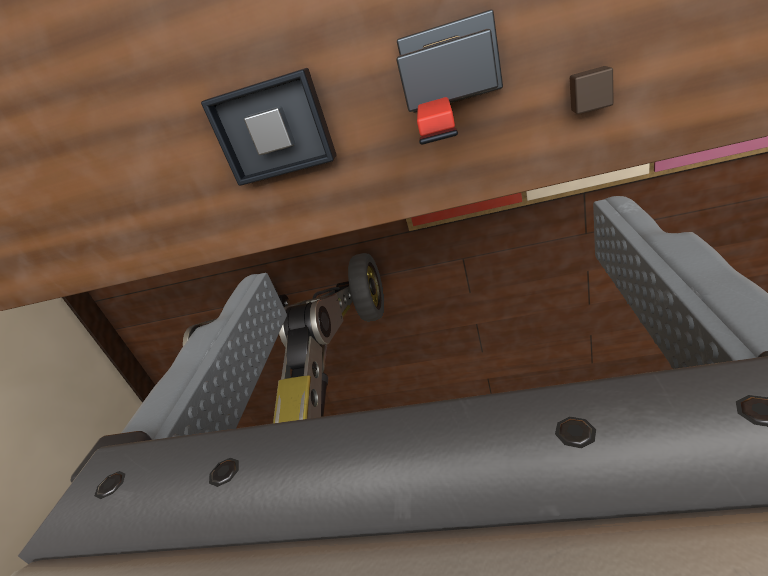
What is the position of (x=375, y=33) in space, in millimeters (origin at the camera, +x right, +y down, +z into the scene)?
(-7, -214, 368)

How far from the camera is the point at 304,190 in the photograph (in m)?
0.45

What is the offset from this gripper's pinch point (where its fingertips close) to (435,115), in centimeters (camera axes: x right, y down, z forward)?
(2.0, -10.6, 13.7)

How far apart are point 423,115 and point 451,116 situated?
0.065ft

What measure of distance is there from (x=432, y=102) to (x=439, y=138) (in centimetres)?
6.1

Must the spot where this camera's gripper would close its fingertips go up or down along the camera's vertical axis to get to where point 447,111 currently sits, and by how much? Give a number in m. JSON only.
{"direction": "up", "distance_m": 0.108}

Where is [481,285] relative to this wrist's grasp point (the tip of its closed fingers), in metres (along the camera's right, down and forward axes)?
(0.305, 0.000, 1.281)

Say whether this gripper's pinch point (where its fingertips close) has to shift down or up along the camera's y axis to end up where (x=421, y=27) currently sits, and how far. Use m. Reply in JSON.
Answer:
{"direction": "up", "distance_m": 0.208}

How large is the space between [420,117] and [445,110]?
0.056ft

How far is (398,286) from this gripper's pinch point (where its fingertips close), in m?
1.31

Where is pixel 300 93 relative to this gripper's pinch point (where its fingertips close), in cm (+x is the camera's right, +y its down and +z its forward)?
(-8.8, -16.5, 23.8)

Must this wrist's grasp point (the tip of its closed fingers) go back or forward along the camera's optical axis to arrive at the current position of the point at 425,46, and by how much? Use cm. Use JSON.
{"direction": "forward", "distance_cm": 18.7}

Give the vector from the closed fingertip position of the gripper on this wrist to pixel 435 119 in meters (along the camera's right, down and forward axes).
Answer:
(0.020, -0.103, 0.138)

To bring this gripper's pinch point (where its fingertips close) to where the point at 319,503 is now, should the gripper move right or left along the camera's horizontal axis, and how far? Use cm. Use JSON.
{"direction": "left", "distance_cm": 2.2}

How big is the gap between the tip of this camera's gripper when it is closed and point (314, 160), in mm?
291

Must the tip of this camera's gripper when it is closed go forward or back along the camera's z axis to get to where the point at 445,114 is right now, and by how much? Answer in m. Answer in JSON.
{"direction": "forward", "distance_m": 0.136}

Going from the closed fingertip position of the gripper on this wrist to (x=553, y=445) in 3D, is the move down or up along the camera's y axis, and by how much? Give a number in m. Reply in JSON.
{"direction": "down", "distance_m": 0.028}

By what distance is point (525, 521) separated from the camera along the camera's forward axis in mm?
49

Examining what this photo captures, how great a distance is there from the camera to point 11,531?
1203mm

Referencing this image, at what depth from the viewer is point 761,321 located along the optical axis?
78 millimetres
